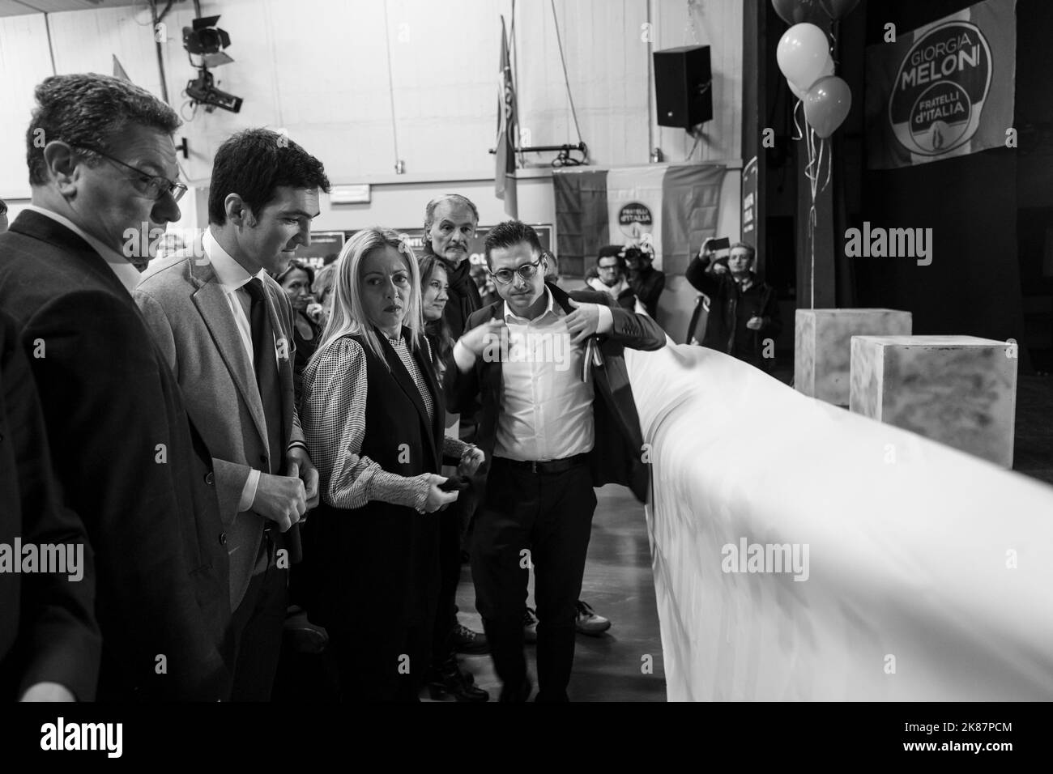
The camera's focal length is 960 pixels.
Please work out how wide the black trousers at pixel (552, 559) is. (Unit: metres)

0.35

From this vantage point, how far off is the black trousers at pixel (552, 559)? (Unit: metres)

3.03

How long is the white pedestal block at pixel (940, 389), measured along its longest visible side? (Unit: metres)

0.69

